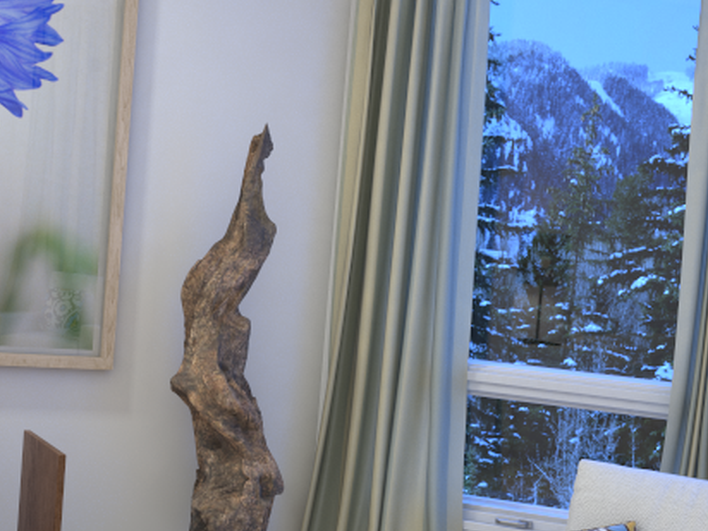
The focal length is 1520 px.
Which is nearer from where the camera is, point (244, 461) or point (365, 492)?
point (244, 461)

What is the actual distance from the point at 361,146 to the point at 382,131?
73 millimetres

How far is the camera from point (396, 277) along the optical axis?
3959 mm

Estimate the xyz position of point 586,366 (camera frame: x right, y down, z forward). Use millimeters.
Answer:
(606, 264, 3929)

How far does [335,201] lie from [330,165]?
98 mm

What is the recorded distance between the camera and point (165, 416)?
401 cm

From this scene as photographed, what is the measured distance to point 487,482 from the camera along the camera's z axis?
3975 mm

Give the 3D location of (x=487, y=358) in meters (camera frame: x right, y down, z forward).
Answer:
(0.36, 0.25, 4.04)

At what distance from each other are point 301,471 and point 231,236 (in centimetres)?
72

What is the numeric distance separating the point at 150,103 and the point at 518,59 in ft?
3.16

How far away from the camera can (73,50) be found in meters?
3.87

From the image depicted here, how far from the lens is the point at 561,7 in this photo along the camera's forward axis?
156 inches

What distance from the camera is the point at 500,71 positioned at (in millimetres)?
4031

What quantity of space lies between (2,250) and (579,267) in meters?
1.46

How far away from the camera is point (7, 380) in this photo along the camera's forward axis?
3872 millimetres

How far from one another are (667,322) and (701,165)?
1.39 feet

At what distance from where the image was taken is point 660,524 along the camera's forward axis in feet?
9.84

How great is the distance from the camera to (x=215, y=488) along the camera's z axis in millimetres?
3815

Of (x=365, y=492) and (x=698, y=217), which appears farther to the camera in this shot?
(x=365, y=492)

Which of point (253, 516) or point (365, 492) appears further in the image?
point (365, 492)

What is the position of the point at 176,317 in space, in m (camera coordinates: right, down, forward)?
(-0.46, 0.14, 4.01)
